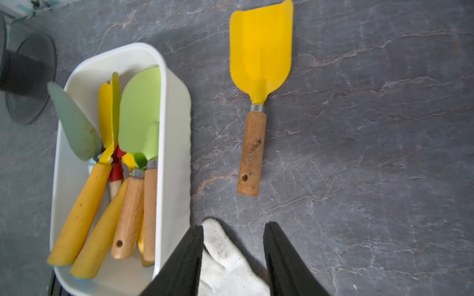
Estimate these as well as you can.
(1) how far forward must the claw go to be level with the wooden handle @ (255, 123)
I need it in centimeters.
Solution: 10.0 centimeters.
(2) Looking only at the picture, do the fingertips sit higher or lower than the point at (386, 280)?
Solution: Higher.
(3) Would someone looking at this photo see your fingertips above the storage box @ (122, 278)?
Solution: Yes.
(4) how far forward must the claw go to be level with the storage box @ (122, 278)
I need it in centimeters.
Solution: 3.8 centimeters.
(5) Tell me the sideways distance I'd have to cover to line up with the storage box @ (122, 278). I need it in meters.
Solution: 0.123 meters to the left.
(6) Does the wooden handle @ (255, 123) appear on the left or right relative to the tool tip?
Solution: Right.
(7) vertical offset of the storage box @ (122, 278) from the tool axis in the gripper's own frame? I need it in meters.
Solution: 0.118 meters down.
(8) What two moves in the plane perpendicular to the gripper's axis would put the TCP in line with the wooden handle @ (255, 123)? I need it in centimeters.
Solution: 2.2 centimeters to the right and 2.8 centimeters up.
